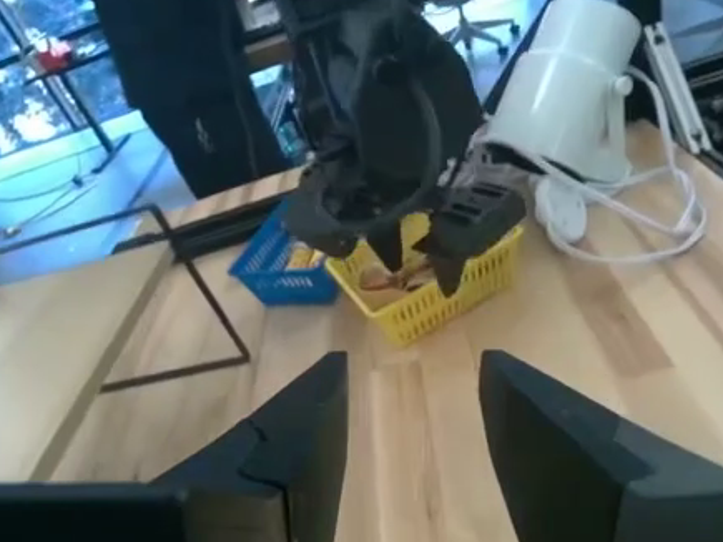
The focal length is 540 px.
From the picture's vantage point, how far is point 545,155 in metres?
0.486

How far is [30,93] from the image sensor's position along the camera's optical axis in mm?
4163

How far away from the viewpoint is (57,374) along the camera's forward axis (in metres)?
0.341

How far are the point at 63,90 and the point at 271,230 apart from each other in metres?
4.405

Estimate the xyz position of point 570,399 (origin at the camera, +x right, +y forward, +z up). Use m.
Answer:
(0.032, 0.081, -0.020)

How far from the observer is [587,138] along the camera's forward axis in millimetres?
494

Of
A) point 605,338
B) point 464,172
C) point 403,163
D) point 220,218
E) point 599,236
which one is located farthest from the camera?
point 220,218

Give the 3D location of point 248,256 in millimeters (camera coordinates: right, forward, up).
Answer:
(-121, 582, 15)

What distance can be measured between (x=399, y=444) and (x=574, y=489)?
1.117 ft

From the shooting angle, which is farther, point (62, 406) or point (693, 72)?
point (693, 72)

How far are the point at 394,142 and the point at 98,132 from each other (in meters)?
4.787

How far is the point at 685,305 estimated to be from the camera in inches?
15.96

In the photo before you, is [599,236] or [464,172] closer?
[599,236]

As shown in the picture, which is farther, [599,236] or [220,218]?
[220,218]

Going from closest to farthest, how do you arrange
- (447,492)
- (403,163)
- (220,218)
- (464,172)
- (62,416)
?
(403,163) < (62,416) < (447,492) < (464,172) < (220,218)

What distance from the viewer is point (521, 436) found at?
3.31 inches

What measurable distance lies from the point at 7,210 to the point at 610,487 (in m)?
4.864

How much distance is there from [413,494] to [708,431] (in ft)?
0.624

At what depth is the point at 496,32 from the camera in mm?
3367

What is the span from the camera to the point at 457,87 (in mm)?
254

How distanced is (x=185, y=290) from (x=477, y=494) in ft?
1.534

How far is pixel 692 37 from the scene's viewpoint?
2512mm

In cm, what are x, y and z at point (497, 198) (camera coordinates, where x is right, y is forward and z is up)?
(8.2, 32.3, 4.3)
